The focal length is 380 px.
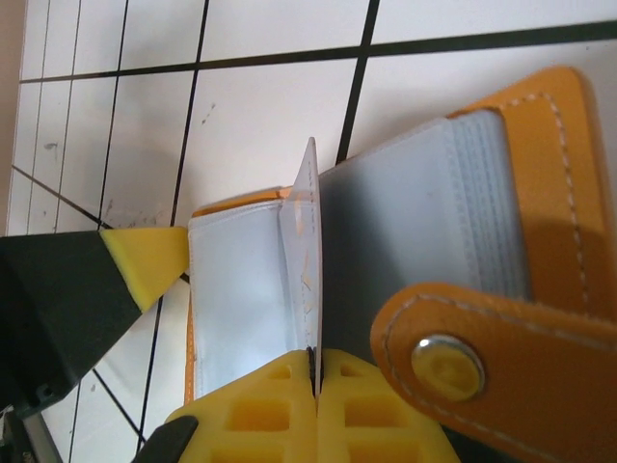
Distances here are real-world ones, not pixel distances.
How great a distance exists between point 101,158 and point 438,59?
0.791 feet

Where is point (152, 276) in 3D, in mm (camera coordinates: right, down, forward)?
(-62, 16, 152)

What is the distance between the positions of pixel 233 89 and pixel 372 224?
0.106 metres

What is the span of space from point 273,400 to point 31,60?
1.667 ft

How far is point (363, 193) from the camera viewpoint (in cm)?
9.0

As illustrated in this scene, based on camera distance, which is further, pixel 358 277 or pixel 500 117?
pixel 358 277

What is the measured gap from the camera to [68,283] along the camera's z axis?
0.138 m

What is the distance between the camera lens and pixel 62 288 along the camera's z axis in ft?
0.449

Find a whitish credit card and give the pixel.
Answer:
(308, 260)

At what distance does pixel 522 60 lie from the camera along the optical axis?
87mm

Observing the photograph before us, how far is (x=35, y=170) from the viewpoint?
38.8 centimetres

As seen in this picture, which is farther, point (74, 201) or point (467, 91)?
point (74, 201)

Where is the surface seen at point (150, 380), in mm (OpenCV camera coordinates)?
(-86, 79, 206)

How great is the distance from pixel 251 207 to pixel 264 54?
0.062 m

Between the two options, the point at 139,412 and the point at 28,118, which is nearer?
the point at 139,412

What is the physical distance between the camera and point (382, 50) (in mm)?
113

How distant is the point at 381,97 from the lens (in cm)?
11.3

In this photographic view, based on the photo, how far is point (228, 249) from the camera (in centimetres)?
14.5
